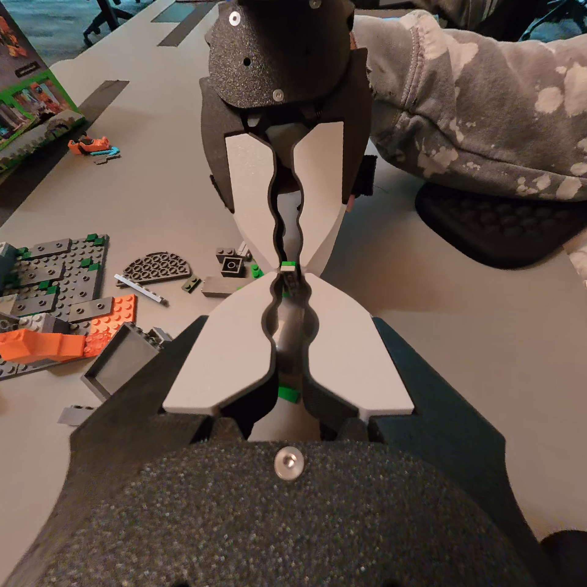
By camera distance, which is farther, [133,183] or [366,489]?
[133,183]

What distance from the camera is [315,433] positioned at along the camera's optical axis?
161 millimetres

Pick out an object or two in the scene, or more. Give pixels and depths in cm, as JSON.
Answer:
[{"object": "desk", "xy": [444, 365], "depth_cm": 18.0}]

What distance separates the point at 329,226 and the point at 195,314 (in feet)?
0.444

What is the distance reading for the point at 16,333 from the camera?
0.521 ft

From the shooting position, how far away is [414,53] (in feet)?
0.586

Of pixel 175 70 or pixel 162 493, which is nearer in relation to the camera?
pixel 162 493

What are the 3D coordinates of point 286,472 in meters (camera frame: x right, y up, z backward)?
(-0.002, -0.037, -0.052)

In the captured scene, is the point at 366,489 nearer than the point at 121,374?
Yes

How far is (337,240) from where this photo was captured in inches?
9.50

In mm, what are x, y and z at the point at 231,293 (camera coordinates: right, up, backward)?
(-52, 0, -207)

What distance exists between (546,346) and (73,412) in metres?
0.338

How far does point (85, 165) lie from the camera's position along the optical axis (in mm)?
312

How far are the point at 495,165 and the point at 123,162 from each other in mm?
407

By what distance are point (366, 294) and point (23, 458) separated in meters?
0.263

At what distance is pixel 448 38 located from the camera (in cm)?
18.0

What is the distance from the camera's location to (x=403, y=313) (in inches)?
7.92

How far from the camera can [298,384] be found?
0.176 m
